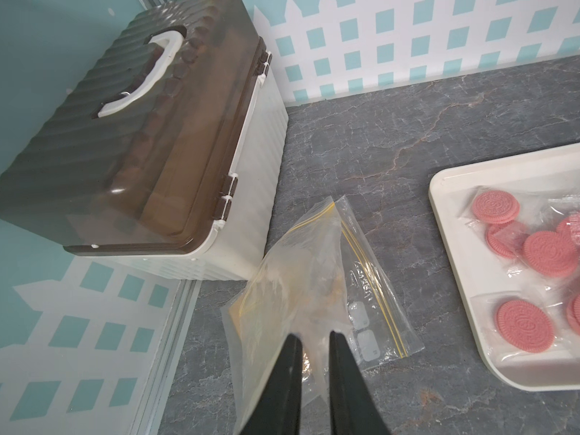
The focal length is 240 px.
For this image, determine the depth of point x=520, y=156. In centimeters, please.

About 27.3 centimeters.

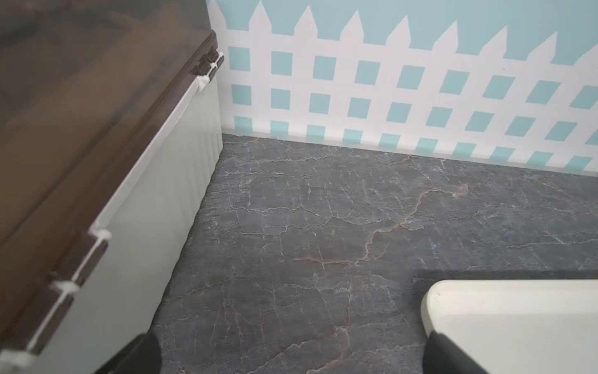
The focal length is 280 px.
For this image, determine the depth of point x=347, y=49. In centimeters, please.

About 37.5 centimeters.

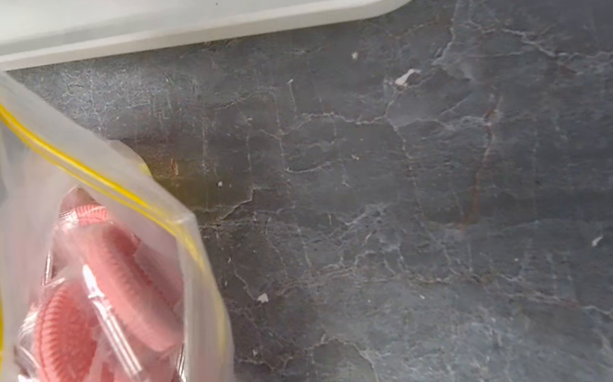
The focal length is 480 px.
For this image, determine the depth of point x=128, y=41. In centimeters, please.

About 20.3 centimeters.

